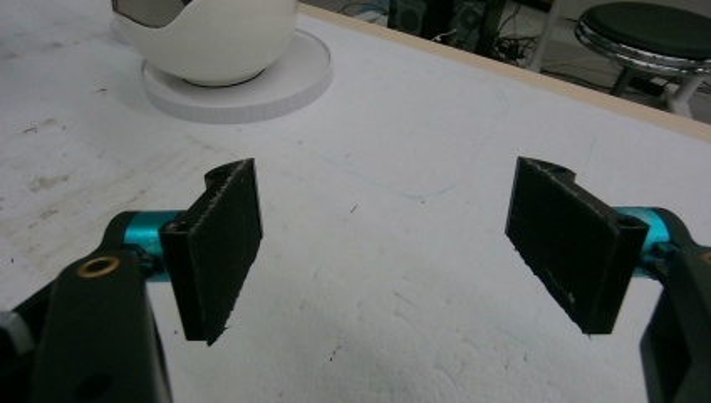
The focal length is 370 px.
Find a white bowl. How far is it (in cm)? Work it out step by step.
Location: (220, 39)
Opposite edges: (131, 42), (289, 42)
Apparent size = 289 - 131 = 158 px
Actual size ≈ 11.2 cm
Distance = focal length × actual size / apparent size = 370 × 11.2 / 158 = 26.2 cm
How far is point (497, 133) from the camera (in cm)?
28.3
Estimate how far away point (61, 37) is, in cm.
37.9
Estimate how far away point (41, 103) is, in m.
0.295
